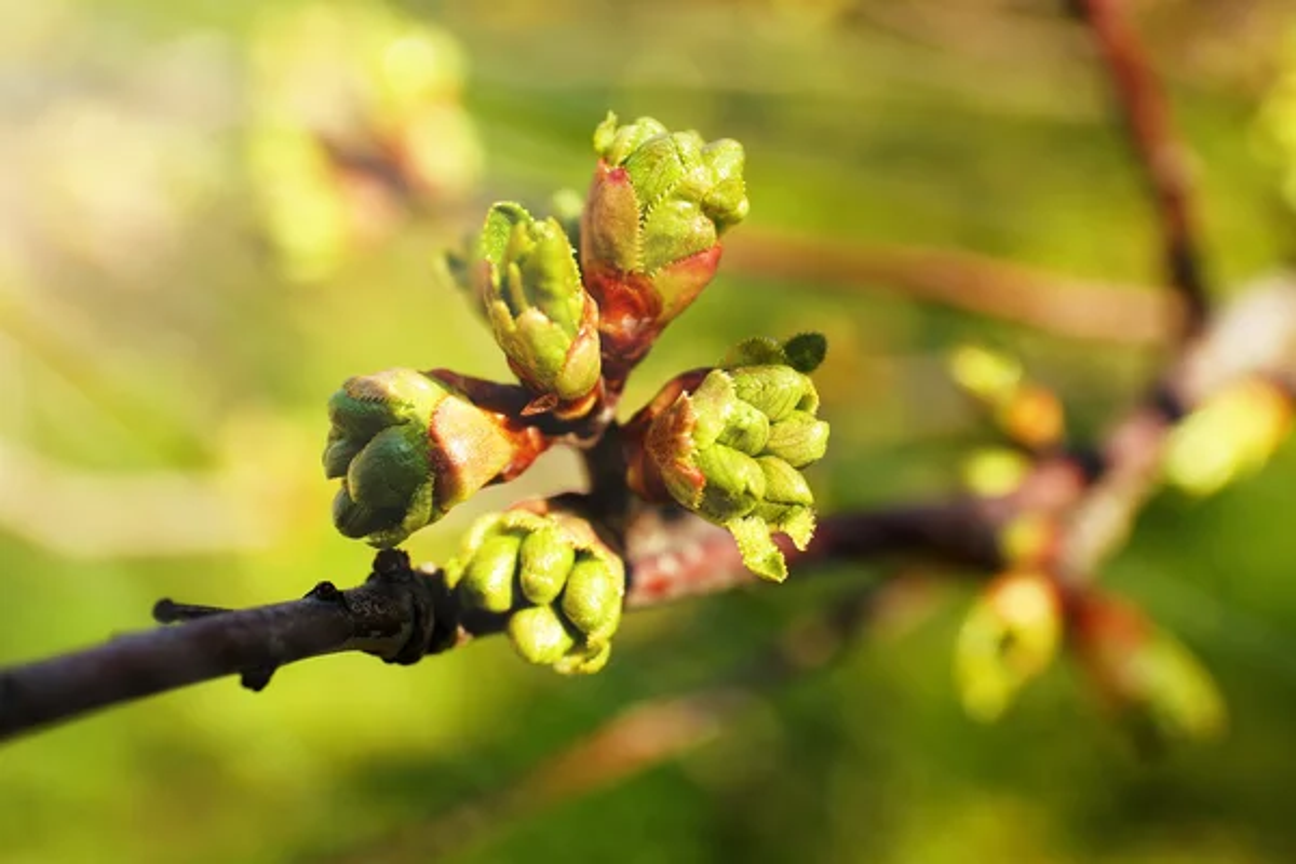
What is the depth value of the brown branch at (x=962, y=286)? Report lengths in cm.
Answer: 19.8
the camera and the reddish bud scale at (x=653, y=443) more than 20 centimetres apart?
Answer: No.
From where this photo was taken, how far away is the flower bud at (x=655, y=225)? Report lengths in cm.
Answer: 10.2
